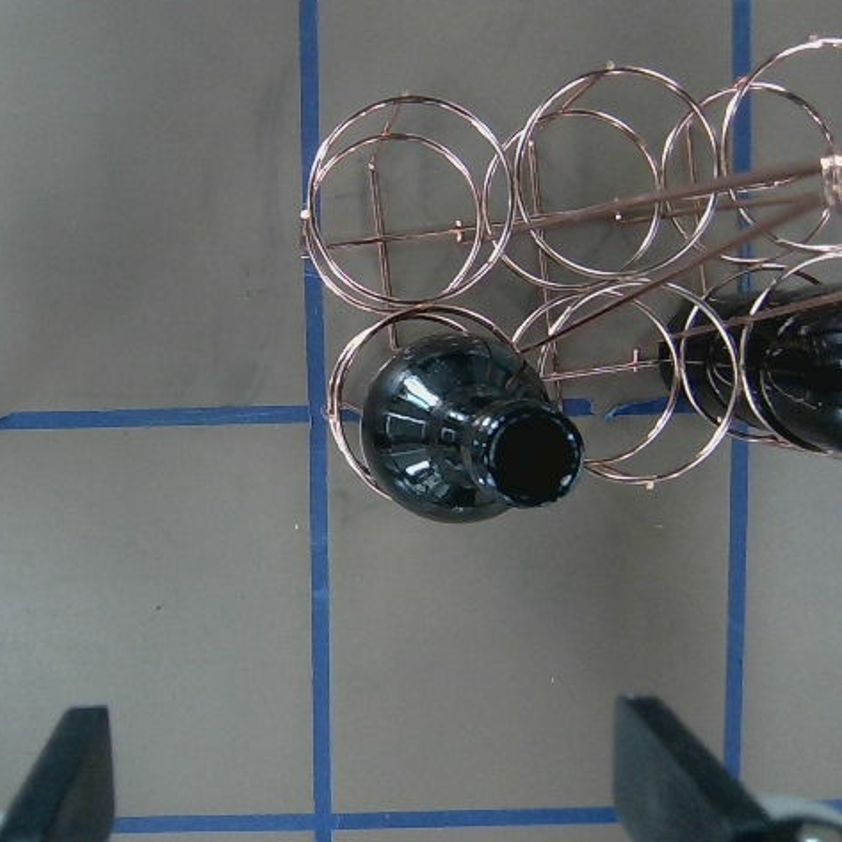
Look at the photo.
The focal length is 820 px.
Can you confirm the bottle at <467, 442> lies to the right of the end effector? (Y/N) Y
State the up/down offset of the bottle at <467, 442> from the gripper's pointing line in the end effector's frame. Jog 4.5 centimetres up.
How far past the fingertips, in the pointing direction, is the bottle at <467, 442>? The bottle at <467, 442> is 7.2 centimetres ahead.
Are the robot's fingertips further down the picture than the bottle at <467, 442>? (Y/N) Y.
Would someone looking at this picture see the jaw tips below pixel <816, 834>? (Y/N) N.
